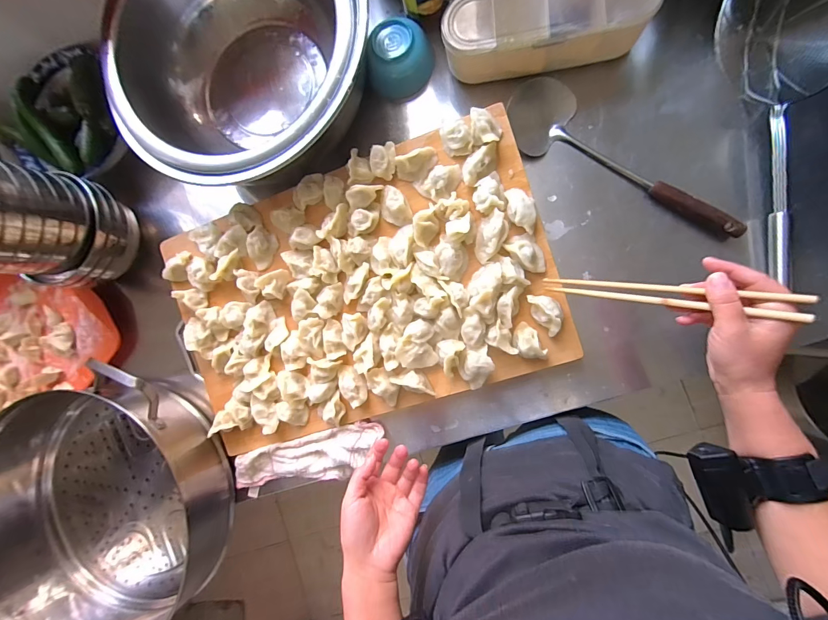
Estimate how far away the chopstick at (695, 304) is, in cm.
38.5
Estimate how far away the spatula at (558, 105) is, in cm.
49.7
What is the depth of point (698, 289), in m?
0.381
